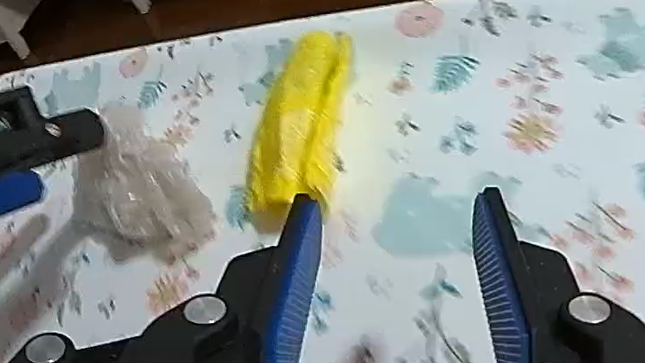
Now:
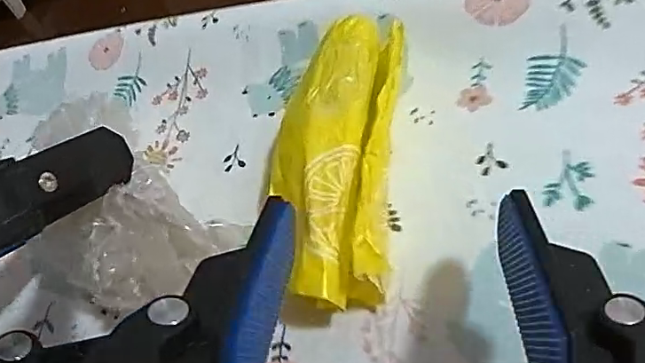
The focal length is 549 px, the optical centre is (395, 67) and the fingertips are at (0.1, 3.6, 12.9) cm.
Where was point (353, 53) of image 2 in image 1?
[315, 55]
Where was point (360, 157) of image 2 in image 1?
[315, 119]
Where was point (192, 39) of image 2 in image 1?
[202, 53]
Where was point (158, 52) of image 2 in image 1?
[175, 63]
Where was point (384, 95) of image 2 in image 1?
[335, 81]
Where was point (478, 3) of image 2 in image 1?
[405, 22]
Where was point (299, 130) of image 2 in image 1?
[276, 103]
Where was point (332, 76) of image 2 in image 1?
[300, 70]
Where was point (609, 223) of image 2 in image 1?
[484, 161]
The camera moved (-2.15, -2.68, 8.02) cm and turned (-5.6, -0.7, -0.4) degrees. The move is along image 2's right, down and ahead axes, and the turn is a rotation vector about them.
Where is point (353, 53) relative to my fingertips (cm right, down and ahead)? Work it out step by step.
Match in image 1: (315, 55)
Lens distortion: small
With the camera's turn undone = (315, 55) rotated by (5.6, 0.7, 0.4) degrees = (322, 1)
Shift in y = 1 - 53 = -52 px
Pixels from centre = 1 - 67 = -66 px
Depth = (focal length × move down - pixels from centre × move ahead) / shift = (549 × (-2.68) - (-66) × 8.02) / (-52) = (-1471.32 - (-529.32)) / (-52) = -942 / (-52) = 18.1 cm
Right of the camera = (x - centre x) × depth / focal length = (353 - 395) × 18.1 / 549 = -1.4 cm
Down from the camera = (y - centre y) × depth / focal length = (53 - 67) × 18.1 / 549 = -0.5 cm
From the fingertips = (right, down, depth) - fingertips = (-1.4, -0.5, 18.1) - (0.1, 3.6, 12.9) = (-1.5, -4.1, 5.2) cm
Is that point where the fingertips would close? no
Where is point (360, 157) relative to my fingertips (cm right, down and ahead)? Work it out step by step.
Match in image 1: (315, 119)
Lens distortion: small
With the camera's turn undone = (315, 119) rotated by (5.6, 0.7, 0.4) degrees = (322, 65)
Shift in y = 65 - 157 = -92 px
Pixels from centre = 65 - 67 = -2 px
Depth = (focal length × move down - pixels from centre × move ahead) / shift = (549 × (-2.68) - (-2) × 8.02) / (-92) = (-1471.32 - (-16.04)) / (-92) = -1455.28 / (-92) = 15.8 cm
Right of the camera = (x - centre x) × depth / focal length = (360 - 395) × 15.8 / 549 = -1.0 cm
Down from the camera = (y - centre y) × depth / focal length = (157 - 67) × 15.8 / 549 = 2.6 cm
From the fingertips = (right, down, depth) - fingertips = (-1.0, 2.6, 15.8) - (0.1, 3.6, 12.9) = (-1.1, -1.0, 2.9) cm
Is that point where the fingertips would close? no
